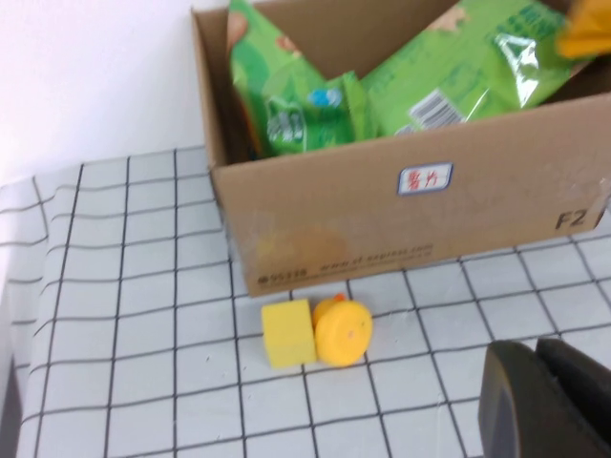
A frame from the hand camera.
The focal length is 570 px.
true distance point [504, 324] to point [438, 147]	15.8 centimeters
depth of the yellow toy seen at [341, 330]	41.4 centimeters
